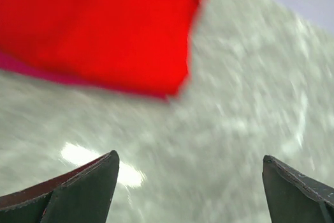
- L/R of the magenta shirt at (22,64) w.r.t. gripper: left
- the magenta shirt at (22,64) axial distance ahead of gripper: 6.3 inches
